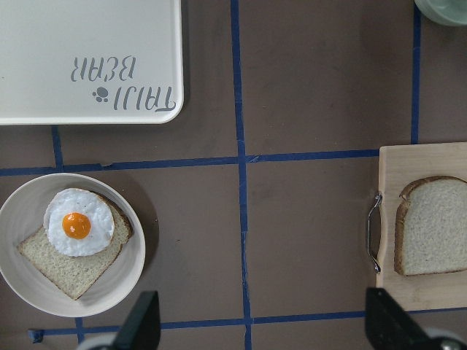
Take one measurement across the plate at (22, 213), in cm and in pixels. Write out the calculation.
True span ≈ 20.1 cm
Opposite edges: (72, 173), (72, 316)
Span in pixels = 316 - 173 = 143 px
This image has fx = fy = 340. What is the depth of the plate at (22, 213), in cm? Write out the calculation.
Depth = focal length * true span / span in pixels = 340 * 20.1 / 143 = 47.8 cm
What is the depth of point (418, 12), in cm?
43.7
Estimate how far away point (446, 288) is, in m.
0.48
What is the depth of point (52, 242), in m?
0.44
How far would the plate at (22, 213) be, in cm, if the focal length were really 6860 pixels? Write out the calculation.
Depth = focal length * true span / span in pixels = 6860 * 20.1 / 143 = 964.2 cm
